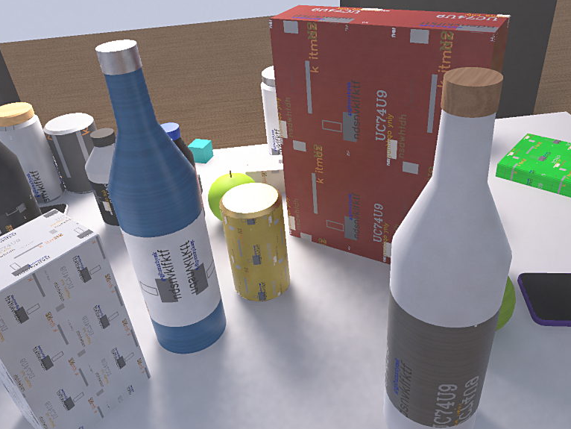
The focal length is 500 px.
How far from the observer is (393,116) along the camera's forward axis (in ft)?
1.619

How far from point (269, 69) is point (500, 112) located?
6.231 ft

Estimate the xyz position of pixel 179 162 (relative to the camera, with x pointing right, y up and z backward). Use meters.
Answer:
(-0.090, 0.044, -0.421)

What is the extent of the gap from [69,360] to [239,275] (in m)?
0.196

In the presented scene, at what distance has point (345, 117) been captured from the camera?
1.717 ft

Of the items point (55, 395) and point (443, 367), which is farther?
point (55, 395)

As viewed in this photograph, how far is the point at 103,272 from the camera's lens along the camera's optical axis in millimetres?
407

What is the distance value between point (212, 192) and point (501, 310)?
1.256ft

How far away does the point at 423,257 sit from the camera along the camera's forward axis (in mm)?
304

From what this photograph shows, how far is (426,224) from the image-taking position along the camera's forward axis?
0.302 metres

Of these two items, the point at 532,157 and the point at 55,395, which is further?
the point at 532,157

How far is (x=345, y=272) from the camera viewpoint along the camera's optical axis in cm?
59.4

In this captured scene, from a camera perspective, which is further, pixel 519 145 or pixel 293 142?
pixel 519 145

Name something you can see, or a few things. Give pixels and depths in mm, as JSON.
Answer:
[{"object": "box", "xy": [367, 113], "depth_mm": 507}, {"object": "can", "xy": [256, 241], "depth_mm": 513}, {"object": "jar", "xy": [29, 148], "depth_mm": 732}, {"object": "bottle", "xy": [448, 274], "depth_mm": 298}]

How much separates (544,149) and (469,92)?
585 mm

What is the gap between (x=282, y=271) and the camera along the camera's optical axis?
0.552 m

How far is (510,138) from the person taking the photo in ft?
2.759

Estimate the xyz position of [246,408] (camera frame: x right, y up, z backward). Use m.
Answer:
(-0.036, -0.177, -0.453)
